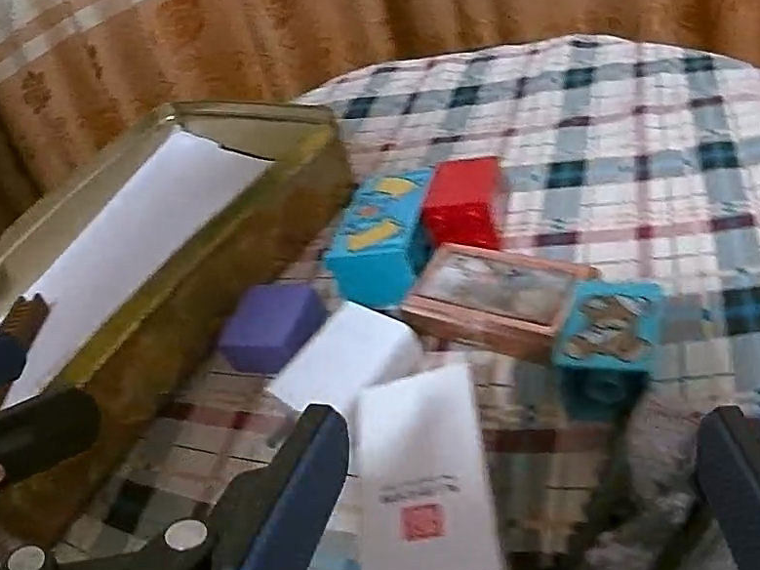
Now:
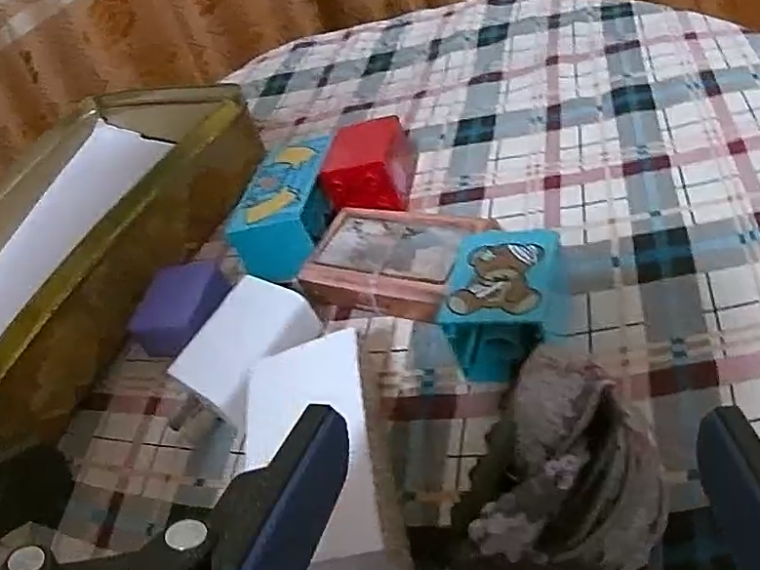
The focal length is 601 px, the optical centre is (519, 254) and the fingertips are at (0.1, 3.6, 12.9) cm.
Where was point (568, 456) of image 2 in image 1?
[680, 494]
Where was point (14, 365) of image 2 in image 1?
[98, 370]
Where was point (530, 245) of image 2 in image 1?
[638, 297]
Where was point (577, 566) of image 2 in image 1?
out of view
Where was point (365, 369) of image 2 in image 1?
[477, 404]
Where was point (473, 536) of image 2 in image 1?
[591, 563]
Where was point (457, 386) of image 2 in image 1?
[558, 423]
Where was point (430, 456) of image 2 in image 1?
[533, 486]
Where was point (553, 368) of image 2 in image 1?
[663, 414]
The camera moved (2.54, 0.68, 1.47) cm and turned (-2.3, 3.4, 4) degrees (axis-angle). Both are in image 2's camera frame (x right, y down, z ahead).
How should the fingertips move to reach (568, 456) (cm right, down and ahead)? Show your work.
Match in image 1: (680, 494)
Lens distortion: too large to triangulate
Depth by eye ≈ 13.3 cm
Right of the camera ≈ 1.1 cm
Down from the camera ≈ 4.7 cm
Offset = (right, down, depth) - fingertips = (1.1, 4.7, 13.3) - (0.1, 3.6, 12.9) = (1.0, 1.1, 0.4) cm
Between the fingers? maybe
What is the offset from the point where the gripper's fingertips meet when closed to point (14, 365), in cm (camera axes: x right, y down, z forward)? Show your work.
Match in image 1: (98, 370)
Lens distortion: too large to triangulate
Depth by eye ≈ 18.1 cm
Right of the camera ≈ -21.1 cm
Down from the camera ≈ 4.6 cm
Offset = (right, down, depth) - fingertips = (-21.1, 4.6, 18.1) - (0.1, 3.6, 12.9) = (-21.2, 1.0, 5.2) cm
Between the fingers? no
